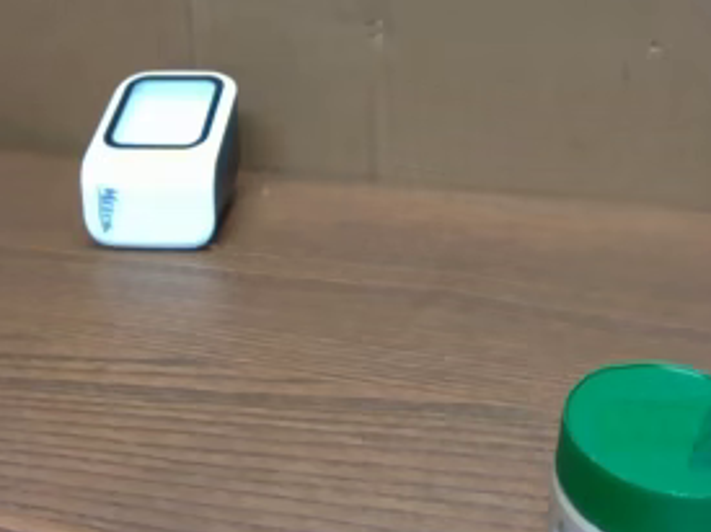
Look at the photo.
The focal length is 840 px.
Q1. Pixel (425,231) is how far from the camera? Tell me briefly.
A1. It's about 57.1 cm away.

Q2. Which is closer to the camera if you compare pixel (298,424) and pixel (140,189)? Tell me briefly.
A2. Pixel (298,424) is in front.

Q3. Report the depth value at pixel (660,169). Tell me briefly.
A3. 58.1 cm.

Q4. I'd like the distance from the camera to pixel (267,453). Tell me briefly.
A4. Its depth is about 38.2 cm.

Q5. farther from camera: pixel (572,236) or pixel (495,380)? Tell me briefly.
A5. Pixel (572,236) lies farther out.

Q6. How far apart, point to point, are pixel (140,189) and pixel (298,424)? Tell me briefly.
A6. About 21.6 cm, straight-line.

